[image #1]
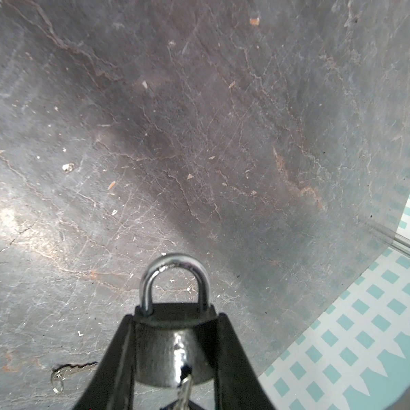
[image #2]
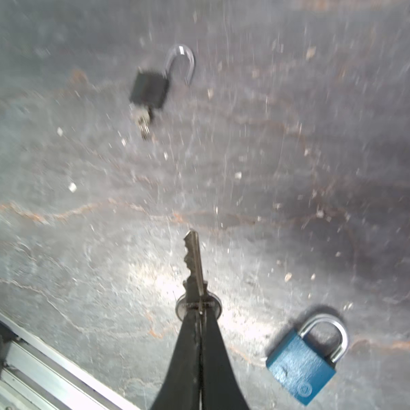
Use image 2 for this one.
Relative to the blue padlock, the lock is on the left in the image.
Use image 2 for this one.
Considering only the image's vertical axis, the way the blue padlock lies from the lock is down.
